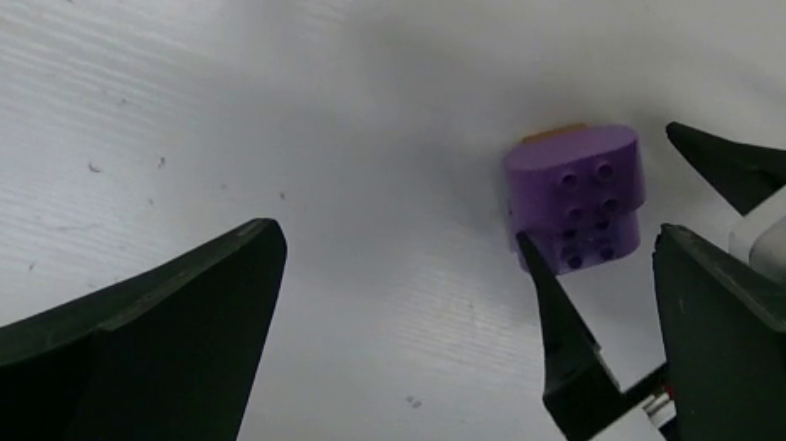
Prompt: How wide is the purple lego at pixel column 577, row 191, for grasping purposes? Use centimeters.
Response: 6.0

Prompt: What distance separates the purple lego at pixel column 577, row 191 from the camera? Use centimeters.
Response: 28.1

